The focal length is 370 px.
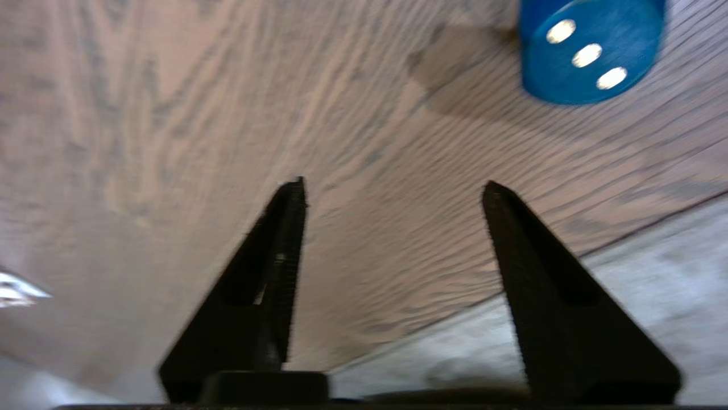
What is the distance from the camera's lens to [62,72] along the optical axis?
0.283 metres

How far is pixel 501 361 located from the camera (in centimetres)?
45.4

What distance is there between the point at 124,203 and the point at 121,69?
7.02 inches

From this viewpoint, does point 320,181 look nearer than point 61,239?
Yes

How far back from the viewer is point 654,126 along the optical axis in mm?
208

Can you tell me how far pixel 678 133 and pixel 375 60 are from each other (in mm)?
177

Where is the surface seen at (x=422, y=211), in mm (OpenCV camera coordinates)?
(47, 4, 301)

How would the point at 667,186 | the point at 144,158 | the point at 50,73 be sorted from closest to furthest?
1. the point at 667,186
2. the point at 50,73
3. the point at 144,158

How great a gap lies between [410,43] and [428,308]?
0.941 feet

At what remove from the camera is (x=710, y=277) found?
0.276m

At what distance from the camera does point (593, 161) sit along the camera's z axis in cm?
23.3

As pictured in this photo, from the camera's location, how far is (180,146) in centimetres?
31.0

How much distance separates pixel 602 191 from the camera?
247mm

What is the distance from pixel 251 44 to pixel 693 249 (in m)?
0.333

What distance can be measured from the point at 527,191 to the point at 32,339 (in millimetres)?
1042

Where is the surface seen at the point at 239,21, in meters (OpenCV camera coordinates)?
(-0.074, -0.110, 0.221)

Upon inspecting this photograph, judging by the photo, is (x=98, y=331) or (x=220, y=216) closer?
(x=220, y=216)

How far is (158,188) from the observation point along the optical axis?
0.360 meters

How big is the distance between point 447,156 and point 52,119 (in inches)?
13.38

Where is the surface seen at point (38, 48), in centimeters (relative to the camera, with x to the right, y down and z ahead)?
(-23.8, -11.5, 27.1)

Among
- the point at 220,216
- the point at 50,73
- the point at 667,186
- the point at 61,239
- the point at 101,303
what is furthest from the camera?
the point at 101,303

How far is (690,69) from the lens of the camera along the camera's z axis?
0.604 ft

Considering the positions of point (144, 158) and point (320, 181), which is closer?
point (320, 181)
